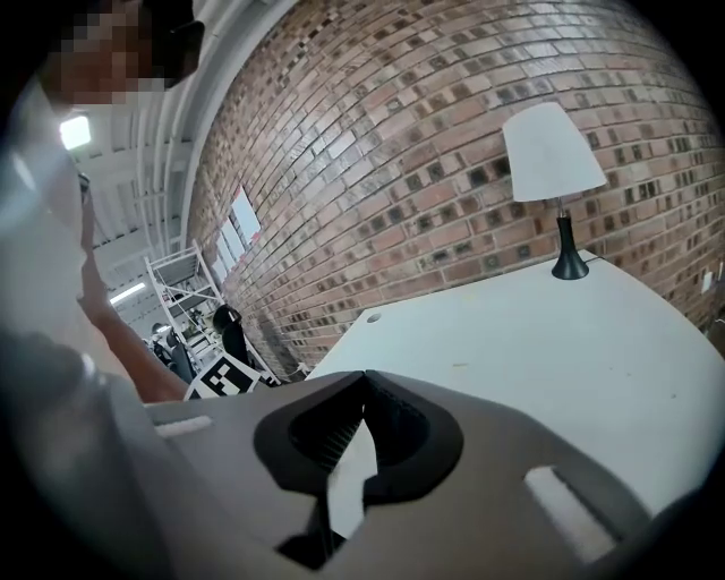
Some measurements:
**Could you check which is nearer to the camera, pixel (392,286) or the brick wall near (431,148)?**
the brick wall near (431,148)

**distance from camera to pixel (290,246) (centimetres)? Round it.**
about 79 centimetres

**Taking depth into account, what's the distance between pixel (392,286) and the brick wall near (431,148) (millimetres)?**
about 461 millimetres

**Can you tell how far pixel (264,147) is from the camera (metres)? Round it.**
about 0.61 metres

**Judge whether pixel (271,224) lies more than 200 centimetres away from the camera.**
no

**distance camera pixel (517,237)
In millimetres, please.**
about 369 millimetres

